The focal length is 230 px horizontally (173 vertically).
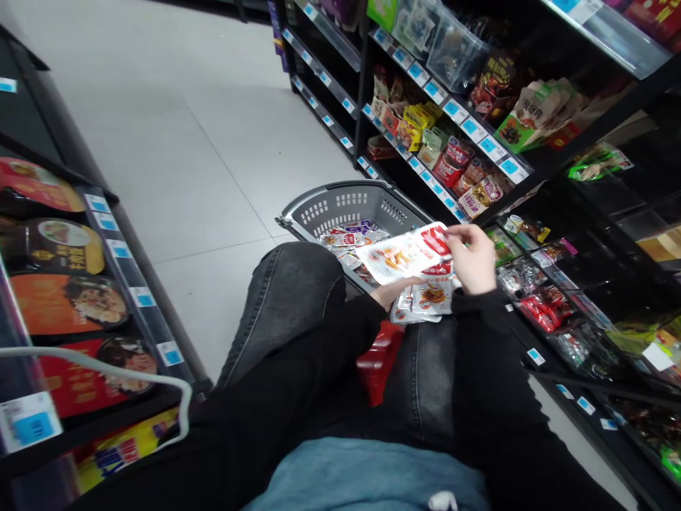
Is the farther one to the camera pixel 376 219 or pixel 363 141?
pixel 363 141

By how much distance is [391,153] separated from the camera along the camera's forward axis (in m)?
1.10

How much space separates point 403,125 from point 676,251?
2.845 ft

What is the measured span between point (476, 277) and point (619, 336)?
695 millimetres

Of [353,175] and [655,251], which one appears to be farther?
[353,175]

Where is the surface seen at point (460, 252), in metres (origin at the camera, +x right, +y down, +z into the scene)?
(0.132, -0.004, 0.240)

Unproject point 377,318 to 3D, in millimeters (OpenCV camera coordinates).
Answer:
(52, 124, 348)

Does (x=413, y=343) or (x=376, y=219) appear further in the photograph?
(x=376, y=219)

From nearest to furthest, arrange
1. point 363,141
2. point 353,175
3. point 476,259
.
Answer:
1. point 476,259
2. point 363,141
3. point 353,175

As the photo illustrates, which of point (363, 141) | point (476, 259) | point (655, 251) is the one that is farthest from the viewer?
point (363, 141)

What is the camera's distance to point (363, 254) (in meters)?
0.29

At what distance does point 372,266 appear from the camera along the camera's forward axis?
28.2cm

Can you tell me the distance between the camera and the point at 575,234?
67.4cm

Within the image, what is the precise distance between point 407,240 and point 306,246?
20.3 centimetres

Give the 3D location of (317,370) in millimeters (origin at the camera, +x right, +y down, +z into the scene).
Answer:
(-24, 176, 301)

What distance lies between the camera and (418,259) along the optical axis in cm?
27.4

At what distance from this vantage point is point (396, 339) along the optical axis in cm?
45.9

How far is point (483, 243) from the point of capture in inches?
9.17

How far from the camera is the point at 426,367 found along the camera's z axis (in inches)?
12.84

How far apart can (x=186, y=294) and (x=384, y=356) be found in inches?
32.13

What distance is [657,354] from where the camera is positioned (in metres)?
0.31

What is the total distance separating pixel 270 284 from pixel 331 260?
0.327 ft

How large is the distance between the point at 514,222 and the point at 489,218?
10.3 centimetres
